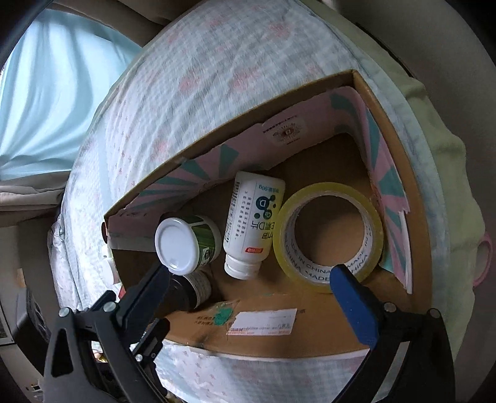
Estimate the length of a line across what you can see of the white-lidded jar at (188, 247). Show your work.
True size: about 6.3 cm
Endpoints: (186, 217), (191, 273)
Apparent size = sqrt((191 - 186)^2 + (273 - 217)^2) = 56 px
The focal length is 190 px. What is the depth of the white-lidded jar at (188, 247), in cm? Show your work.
Distance = focal length * true size / apparent size = 190 * 6.3 / 56 = 21.4 cm
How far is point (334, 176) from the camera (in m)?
0.167
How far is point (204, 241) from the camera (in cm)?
20.4
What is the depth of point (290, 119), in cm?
11.3
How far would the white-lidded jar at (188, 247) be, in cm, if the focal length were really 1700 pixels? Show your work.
Distance = focal length * true size / apparent size = 1700 * 6.3 / 56 = 191.2 cm
